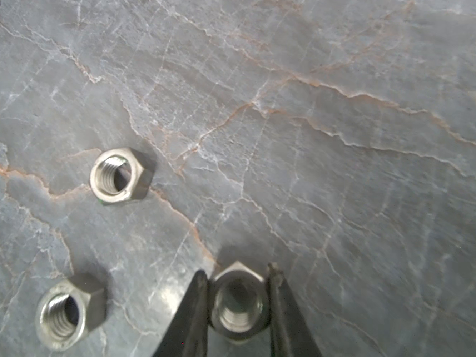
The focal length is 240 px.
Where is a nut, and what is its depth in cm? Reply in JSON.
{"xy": [70, 310], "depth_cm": 11.0}
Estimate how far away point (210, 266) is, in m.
0.108
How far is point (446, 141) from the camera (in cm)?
10.7
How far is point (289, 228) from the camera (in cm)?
10.7
